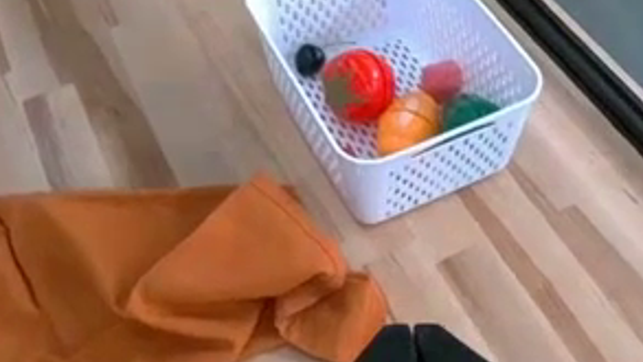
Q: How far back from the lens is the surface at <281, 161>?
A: I'd say 54.6 cm.
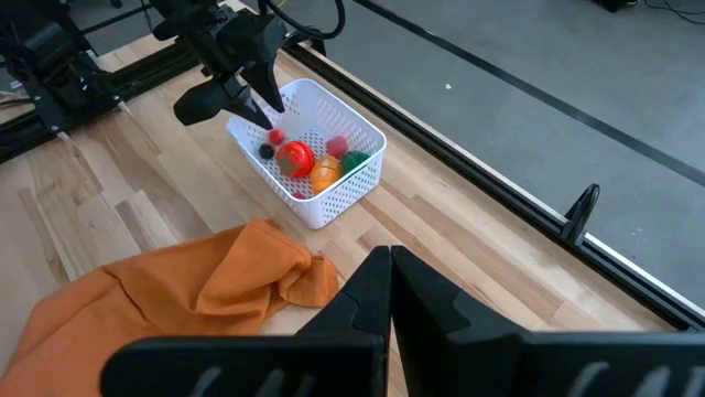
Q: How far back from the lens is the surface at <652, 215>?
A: I'd say 144.7 cm.
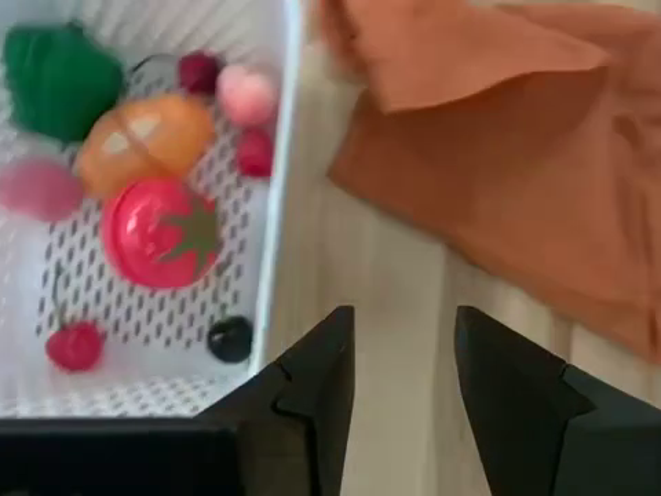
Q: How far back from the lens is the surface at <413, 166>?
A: I'd say 25.5 cm.
